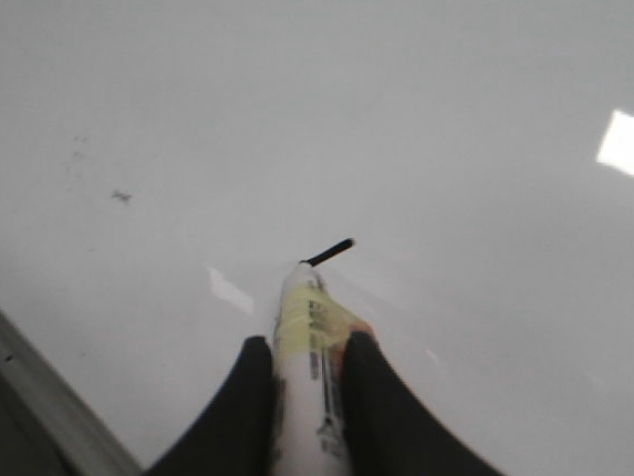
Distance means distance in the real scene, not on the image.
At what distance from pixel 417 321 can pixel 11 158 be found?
0.742 ft

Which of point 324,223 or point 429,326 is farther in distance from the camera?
point 324,223

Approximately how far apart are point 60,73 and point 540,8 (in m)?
0.231

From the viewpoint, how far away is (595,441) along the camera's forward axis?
161 millimetres

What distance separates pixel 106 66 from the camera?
0.271 m

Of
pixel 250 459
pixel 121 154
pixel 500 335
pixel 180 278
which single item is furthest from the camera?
pixel 121 154

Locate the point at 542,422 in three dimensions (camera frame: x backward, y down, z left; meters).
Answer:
(-0.167, 0.056, -0.068)

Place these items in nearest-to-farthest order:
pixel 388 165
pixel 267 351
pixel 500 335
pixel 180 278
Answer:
1. pixel 267 351
2. pixel 500 335
3. pixel 388 165
4. pixel 180 278

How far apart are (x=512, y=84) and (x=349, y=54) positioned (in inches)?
2.59

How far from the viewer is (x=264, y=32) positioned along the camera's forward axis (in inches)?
9.42

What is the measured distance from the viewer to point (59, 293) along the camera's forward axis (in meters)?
0.247

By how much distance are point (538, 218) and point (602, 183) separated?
0.022 m

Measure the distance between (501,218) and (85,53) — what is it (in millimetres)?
223

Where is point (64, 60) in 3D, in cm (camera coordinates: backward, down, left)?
(-28.4, -9.3, 13.3)

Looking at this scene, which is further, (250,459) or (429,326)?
(429,326)

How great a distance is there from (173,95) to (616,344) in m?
0.203

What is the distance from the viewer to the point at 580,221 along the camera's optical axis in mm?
177

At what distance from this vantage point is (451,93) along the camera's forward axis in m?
0.202

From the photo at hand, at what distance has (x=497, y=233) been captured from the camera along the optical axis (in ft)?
0.605

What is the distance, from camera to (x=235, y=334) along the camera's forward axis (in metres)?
0.211

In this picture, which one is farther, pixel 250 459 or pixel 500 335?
pixel 500 335

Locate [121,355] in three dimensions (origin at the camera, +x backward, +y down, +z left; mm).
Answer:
(-228, 49, 82)

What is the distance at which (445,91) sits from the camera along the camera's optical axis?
203 millimetres
